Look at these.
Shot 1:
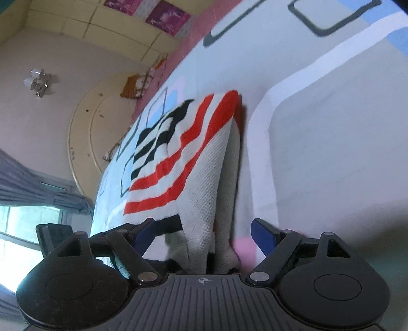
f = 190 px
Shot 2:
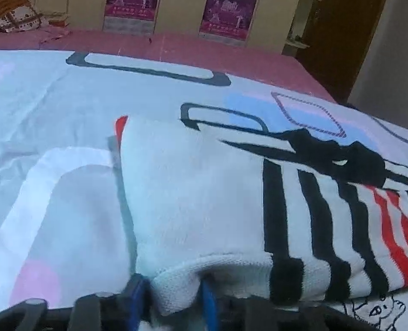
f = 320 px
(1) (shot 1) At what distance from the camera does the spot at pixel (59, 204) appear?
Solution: around 109.7 centimetres
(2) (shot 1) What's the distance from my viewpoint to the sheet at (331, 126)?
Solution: around 11.8 centimetres
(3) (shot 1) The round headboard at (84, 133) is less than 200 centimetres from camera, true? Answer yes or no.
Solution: yes
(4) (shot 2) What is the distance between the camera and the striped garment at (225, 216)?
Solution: around 20.2 centimetres
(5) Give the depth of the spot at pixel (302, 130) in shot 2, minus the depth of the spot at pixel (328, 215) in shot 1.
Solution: 27.6 centimetres
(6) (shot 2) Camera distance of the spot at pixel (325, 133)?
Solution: around 43.0 centimetres
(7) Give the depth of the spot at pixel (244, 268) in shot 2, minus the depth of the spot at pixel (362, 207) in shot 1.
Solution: 6.6 centimetres
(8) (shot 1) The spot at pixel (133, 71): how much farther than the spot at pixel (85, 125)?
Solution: around 61.8 centimetres
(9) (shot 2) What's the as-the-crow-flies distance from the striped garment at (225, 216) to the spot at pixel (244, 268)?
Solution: around 5.1 centimetres
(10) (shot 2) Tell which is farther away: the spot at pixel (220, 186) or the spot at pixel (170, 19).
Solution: the spot at pixel (170, 19)
